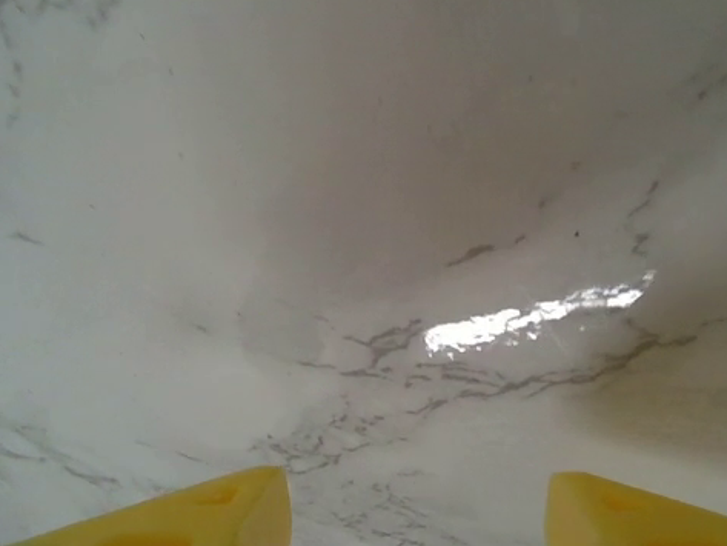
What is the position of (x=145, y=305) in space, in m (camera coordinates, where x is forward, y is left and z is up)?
(0.141, 0.049, -0.007)

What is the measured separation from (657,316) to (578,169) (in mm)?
24

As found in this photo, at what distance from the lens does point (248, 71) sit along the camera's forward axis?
0.093 metres

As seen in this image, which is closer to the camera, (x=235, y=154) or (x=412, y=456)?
(x=235, y=154)

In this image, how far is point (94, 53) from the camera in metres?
0.107

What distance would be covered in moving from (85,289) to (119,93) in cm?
6.0

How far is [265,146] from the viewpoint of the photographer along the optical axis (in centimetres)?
9.9

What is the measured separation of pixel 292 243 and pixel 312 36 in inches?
1.45

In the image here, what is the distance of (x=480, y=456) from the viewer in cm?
11.4

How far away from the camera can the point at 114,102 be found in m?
0.111

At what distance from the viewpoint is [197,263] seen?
0.124 meters

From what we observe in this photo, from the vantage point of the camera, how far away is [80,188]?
0.425 feet

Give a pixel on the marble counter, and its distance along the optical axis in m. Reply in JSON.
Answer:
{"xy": [385, 122], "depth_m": 0.085}

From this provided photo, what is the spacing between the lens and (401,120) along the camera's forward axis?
8.4 cm

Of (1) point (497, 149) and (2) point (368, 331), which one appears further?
(2) point (368, 331)

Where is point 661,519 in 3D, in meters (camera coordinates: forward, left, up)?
(0.070, -0.036, -0.029)

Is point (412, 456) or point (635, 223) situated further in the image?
point (412, 456)

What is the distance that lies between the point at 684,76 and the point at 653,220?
18 millimetres
